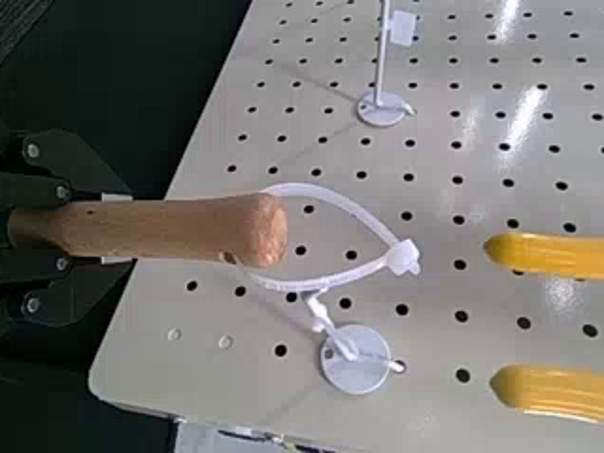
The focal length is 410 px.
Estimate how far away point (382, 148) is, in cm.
26.7
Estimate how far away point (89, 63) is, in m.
0.403
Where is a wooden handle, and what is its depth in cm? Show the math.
Location: (570, 393)
Opposite edges: (592, 420), (601, 375)
Apparent span = √((601 − 592)² + (420 − 375)²) = 46 px
True span ≈ 1.1 cm
Distance from the camera = focal length × true span ÷ apparent span = 410 × 1.1 ÷ 46 = 9.8 cm
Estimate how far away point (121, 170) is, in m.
0.316
